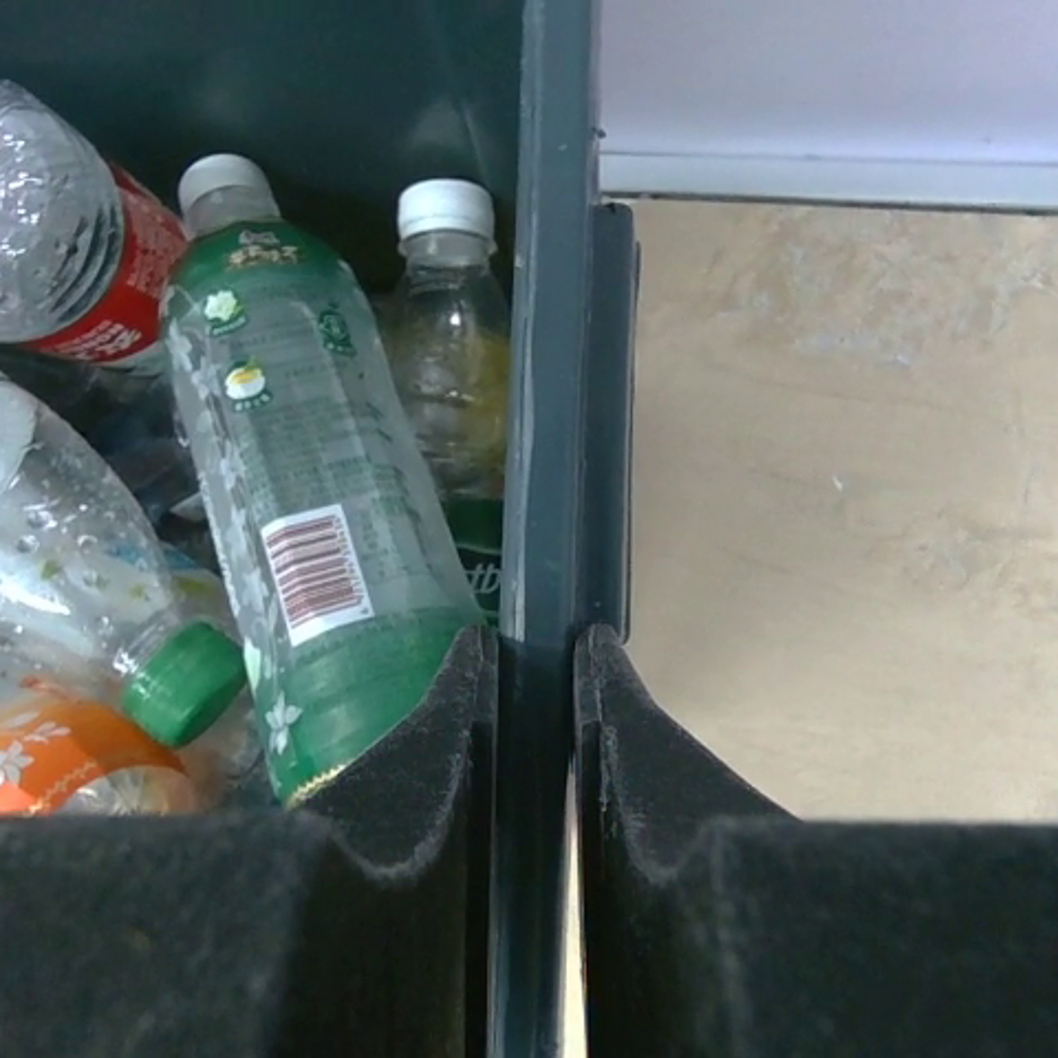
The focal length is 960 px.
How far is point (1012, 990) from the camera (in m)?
0.031
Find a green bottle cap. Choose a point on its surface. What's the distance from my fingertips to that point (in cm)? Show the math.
Where the fingertips would meet: pixel (539, 643), depth ≈ 15.0 cm
Green bottle cap: pixel (190, 682), depth ≈ 23.3 cm
Ahead = object depth - fingertip depth = 23.3 - 15.0 = 8.3 cm
Right of the fingertips ≈ -8.6 cm
Down from the fingertips ≈ 1.8 cm
Straight-line distance = √(ahead² + right² + down²) = √(8.3² + (-8.6)² + 1.8²) = 12.1 cm
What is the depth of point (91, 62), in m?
0.247
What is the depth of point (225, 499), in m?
0.242
